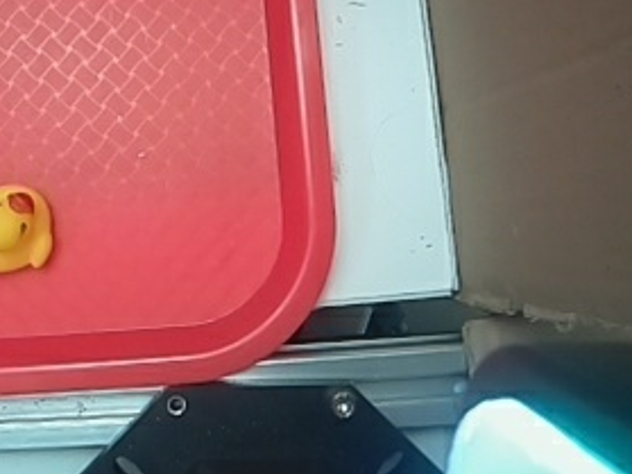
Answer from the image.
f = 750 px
**Question:** Guess how far the tray at x=295, y=46 is from the lens. Use cm.
**Answer:** 28.7

**Question:** is the camera less than 20 cm away from point x=1, y=445
**Answer:** No

**Question:** What distance is point x=64, y=28 from the camera at? Use cm.
**Answer:** 27.5

**Question:** I'd like the distance from the camera to point x=266, y=134. Use cm.
**Answer:** 29.4

**Question:** How far off is point x=406, y=107 from whoever took this picture? Use cm.
**Answer:** 31.0

**Question:** What is the distance between the camera and point x=268, y=309? Use cm.
**Answer:** 29.0

